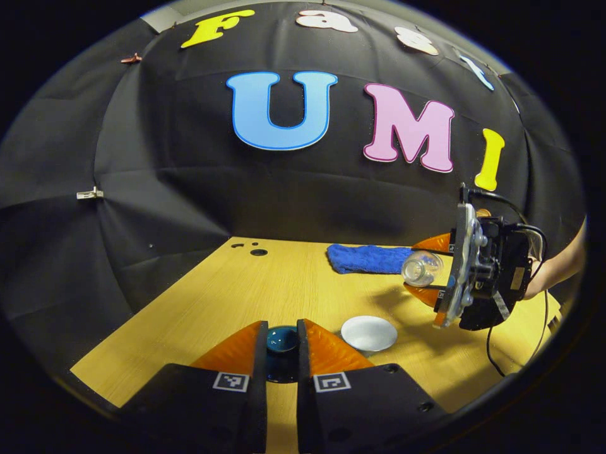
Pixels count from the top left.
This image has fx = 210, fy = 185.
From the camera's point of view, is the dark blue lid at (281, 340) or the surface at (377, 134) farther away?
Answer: The surface at (377, 134), I'd say.
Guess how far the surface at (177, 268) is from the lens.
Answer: The depth is 662 millimeters.
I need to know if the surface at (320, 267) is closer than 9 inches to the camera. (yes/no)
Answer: No.
